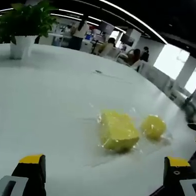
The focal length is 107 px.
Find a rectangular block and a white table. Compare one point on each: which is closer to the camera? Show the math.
Rectangular block: pixel (119, 131), depth ≈ 20.8 cm
White table: pixel (13, 111), depth ≈ 17.3 cm
Depths: 17.3 < 20.8
Closer to the camera: white table
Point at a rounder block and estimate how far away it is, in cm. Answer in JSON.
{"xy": [154, 126], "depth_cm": 28.1}
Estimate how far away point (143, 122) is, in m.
0.308
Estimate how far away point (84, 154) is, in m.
0.179
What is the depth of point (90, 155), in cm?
18.4
